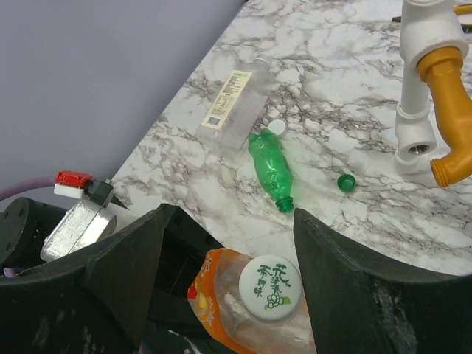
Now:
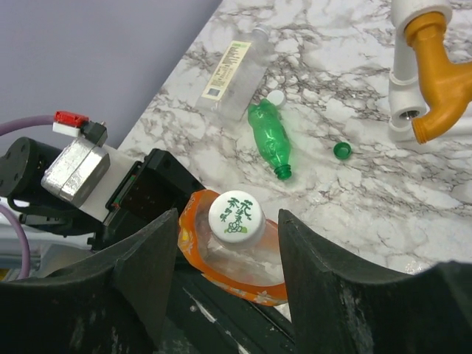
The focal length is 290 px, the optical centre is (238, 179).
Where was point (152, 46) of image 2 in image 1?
[153, 74]
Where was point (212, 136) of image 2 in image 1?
[212, 165]
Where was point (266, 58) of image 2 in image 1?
[267, 88]
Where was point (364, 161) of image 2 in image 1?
[370, 194]
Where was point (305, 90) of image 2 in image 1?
[307, 120]
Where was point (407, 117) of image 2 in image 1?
[416, 152]
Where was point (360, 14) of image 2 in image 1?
[361, 46]
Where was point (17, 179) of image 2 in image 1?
moved
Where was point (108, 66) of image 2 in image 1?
[107, 93]
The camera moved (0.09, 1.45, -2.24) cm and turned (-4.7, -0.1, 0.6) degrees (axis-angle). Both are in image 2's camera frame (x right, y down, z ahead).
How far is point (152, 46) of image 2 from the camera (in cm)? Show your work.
In image 1: (153, 74)
Lens distortion: small
Corrected for the turn = (153, 74) rotated by (4.7, 0.1, -0.6) degrees = (149, 47)
Disparity in x = 149 - 152 = -3 px, too small to triangulate
Depth by eye: about 73.9 cm
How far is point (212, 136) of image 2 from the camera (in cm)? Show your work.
In image 1: (212, 165)
Lens distortion: small
Corrected for the turn = (212, 165) rotated by (4.7, 0.1, -0.6) degrees = (212, 141)
Disparity in y = 141 - 136 = 5 px, too small to triangulate
Depth by eye: about 65.1 cm
